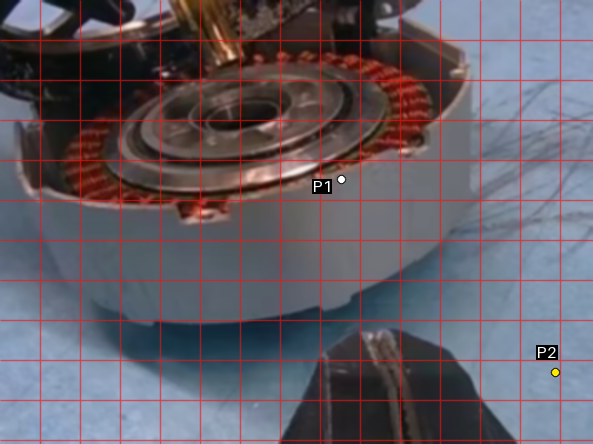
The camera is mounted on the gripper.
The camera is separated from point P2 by 5.1 in.
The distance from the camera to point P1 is 4.3 in.
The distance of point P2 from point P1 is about 2.3 in.
